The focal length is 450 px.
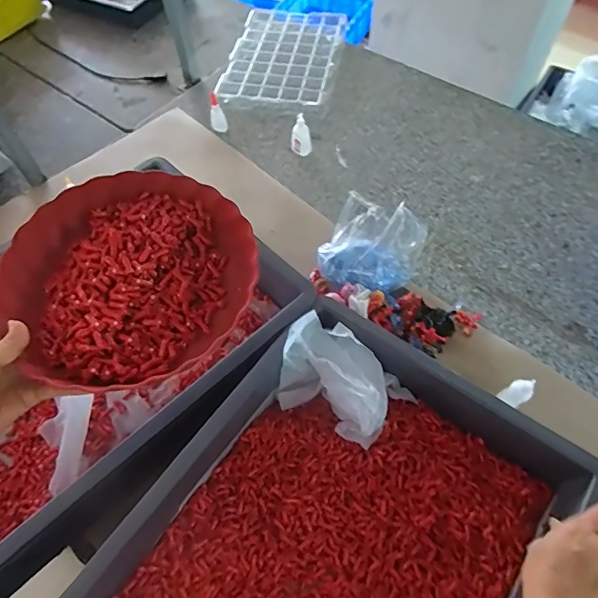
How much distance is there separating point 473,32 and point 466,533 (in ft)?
5.879

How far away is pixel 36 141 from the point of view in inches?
46.09

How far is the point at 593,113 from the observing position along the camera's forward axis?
2048 millimetres

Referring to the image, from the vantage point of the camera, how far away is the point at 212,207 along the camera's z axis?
0.510 meters

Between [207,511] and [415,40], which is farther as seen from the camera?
[415,40]

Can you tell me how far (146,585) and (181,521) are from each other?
0.077 m

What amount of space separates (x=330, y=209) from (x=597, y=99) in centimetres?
188.0

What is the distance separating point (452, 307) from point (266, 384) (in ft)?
1.156

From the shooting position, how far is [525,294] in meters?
0.803

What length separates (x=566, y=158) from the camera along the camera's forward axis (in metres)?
0.986

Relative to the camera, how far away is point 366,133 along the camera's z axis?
3.437 feet

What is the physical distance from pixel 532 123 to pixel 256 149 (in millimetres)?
643

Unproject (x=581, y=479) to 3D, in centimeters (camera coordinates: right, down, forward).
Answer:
(34.0, 21.8, 54.0)

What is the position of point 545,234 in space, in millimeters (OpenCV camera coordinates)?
(481, -126, 873)

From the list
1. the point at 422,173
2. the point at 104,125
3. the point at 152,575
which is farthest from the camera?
the point at 104,125

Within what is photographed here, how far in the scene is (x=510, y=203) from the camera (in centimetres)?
91.9

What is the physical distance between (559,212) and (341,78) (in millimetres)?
624

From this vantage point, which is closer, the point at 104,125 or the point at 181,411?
the point at 181,411

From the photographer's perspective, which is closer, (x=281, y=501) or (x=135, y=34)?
(x=281, y=501)

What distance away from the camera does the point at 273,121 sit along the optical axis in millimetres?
1077

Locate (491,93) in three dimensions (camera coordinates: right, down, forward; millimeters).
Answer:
(743, -791, 1727)

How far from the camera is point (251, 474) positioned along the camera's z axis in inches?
24.29

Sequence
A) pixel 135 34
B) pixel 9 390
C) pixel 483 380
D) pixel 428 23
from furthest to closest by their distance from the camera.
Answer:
pixel 428 23 > pixel 135 34 > pixel 483 380 > pixel 9 390
